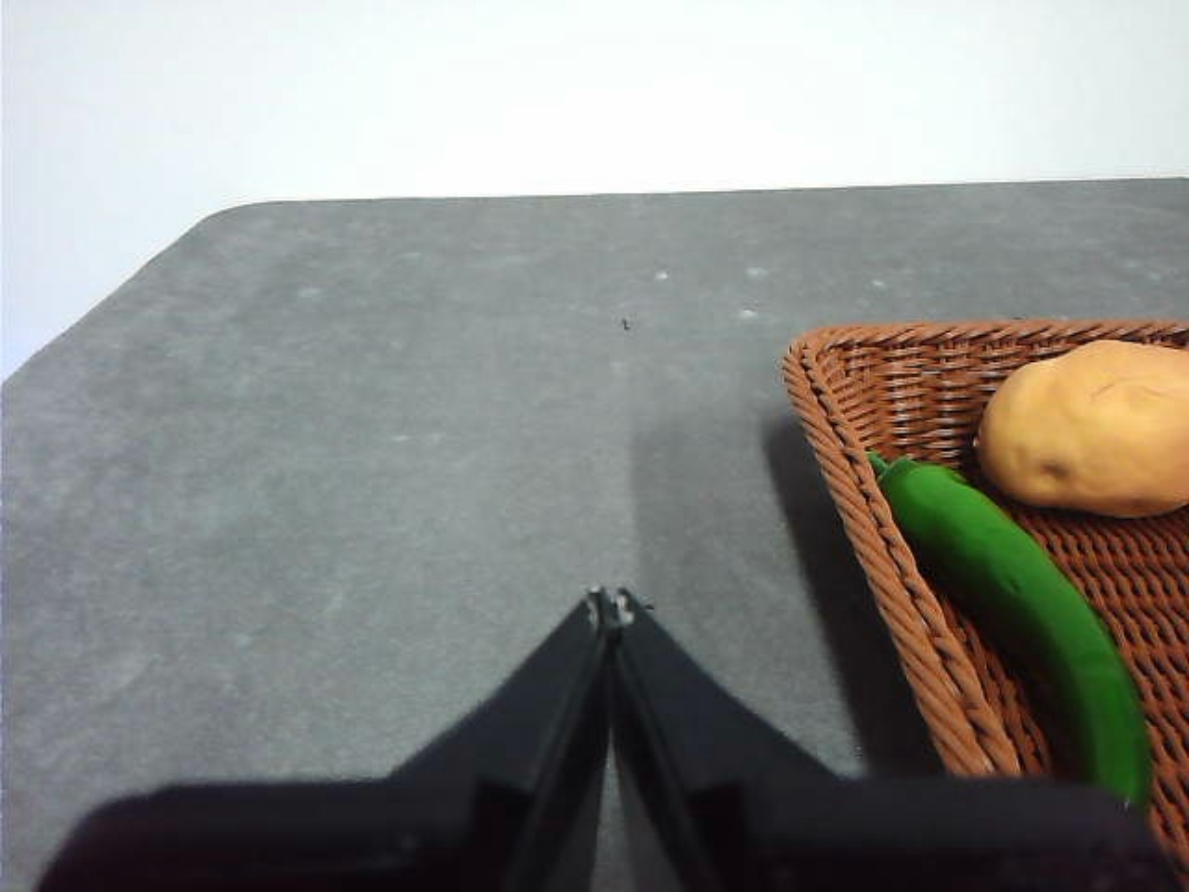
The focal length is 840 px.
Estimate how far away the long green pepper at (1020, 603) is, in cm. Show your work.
Physical size ≈ 12.4 cm
Edges: (915, 461), (1150, 779)
Size in pixels = √((1150 − 915)² + (779 − 461)²) = 395 px
Depth = focal length × physical size ÷ size in pixels = 840 × 12.4 ÷ 395 = 26.4 cm
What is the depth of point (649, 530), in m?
0.35
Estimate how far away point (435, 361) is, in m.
0.48
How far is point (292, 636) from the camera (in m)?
0.30
